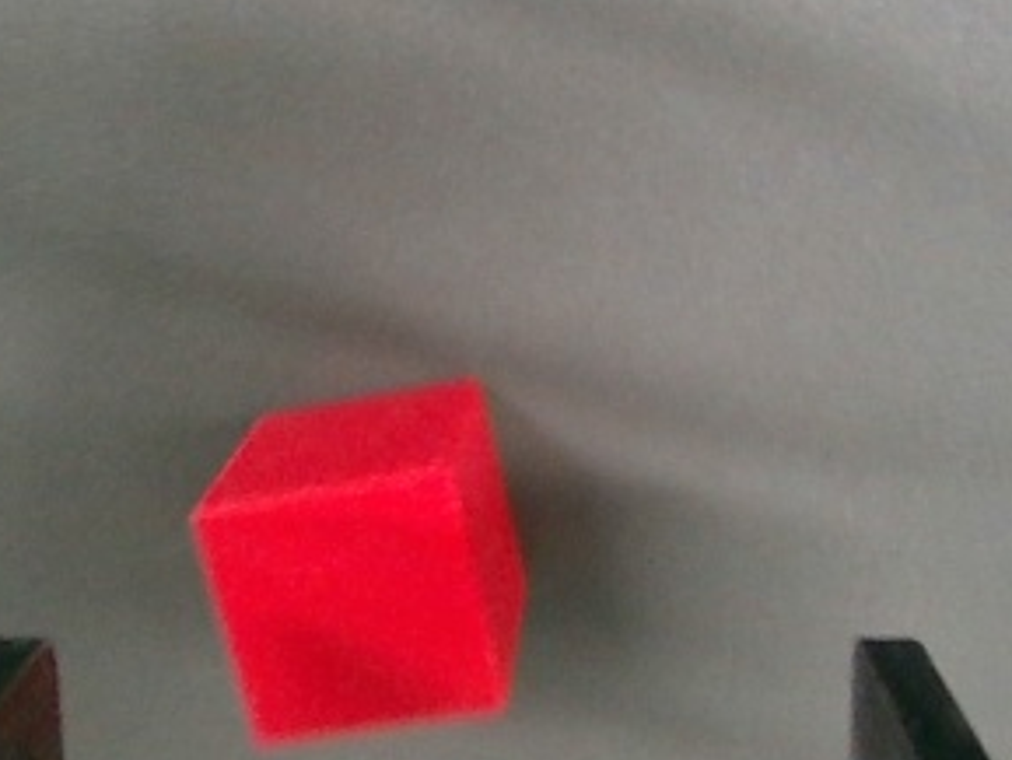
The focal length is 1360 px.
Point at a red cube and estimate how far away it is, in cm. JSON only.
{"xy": [355, 537], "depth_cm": 17.2}
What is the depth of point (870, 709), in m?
0.139
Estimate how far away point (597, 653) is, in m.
0.220
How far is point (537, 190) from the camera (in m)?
0.206
